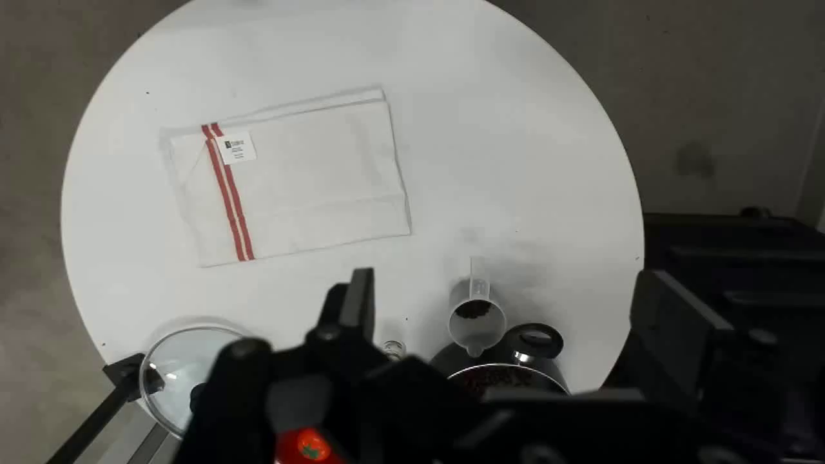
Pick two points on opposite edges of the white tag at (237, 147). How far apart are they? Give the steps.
Actual size ~ 4.9 cm
Endpoints: (219, 151), (252, 144)
Size in the image = sqrt((252 - 219)**2 + (151 - 144)**2) = 34 px
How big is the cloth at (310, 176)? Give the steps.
Actual size ~ 33.1 cm
Endpoints: (178, 202), (395, 160)
Size in the image = sqrt((395 - 178)**2 + (202 - 160)**2) = 221 px
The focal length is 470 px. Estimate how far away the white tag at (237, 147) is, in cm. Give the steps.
Depth = focal length * actual size / size in the image = 470 * 4.9 / 34 = 67.7 cm
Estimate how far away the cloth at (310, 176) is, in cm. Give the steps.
Depth = focal length * actual size / size in the image = 470 * 33.1 / 221 = 70.4 cm
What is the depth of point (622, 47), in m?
1.34
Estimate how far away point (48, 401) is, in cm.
183.7
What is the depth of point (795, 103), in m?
1.38
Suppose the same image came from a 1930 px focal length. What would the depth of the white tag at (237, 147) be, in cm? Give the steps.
Depth = focal length * actual size / size in the image = 1930 * 4.9 / 34 = 278.1 cm
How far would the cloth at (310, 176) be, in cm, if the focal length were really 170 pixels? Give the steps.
Depth = focal length * actual size / size in the image = 170 * 33.1 / 221 = 25.5 cm
